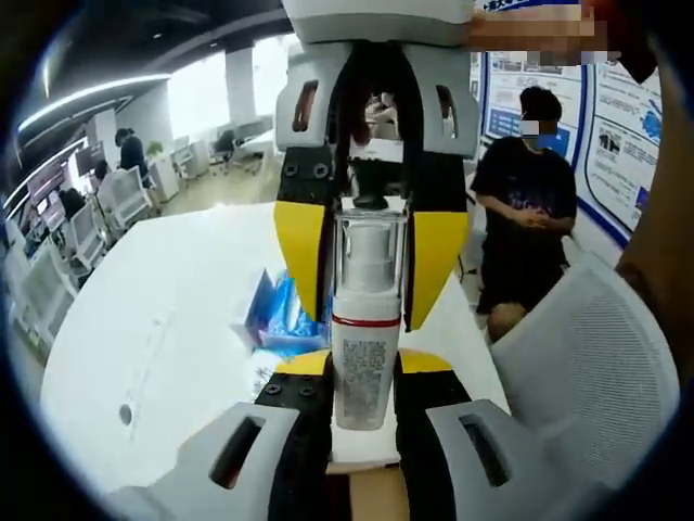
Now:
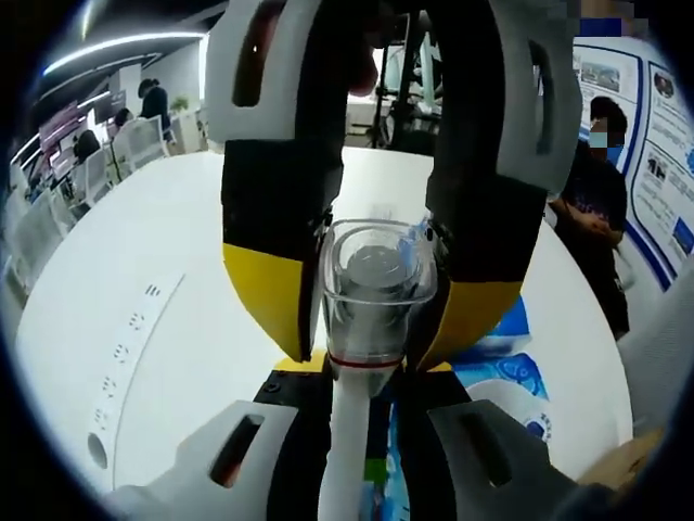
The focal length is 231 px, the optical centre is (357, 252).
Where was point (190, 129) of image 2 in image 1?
[167, 172]
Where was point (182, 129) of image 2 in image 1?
[160, 173]
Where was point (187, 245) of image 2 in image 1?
[172, 295]
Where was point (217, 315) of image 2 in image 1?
[189, 331]
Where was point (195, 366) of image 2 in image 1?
[180, 356]
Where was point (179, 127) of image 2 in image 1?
[157, 172]
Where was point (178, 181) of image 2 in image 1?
[161, 246]
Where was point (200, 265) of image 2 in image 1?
[180, 306]
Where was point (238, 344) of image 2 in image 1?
[198, 344]
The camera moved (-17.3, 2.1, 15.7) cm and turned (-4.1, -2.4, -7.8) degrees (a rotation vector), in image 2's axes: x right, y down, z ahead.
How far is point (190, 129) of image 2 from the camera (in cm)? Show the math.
Same point in image 1: (167, 172)
Lens distortion: too large to triangulate
Depth ≈ 250.0 cm
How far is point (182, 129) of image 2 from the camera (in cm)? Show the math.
Same point in image 1: (160, 173)
Lens distortion: too large to triangulate
Depth ≈ 234.5 cm
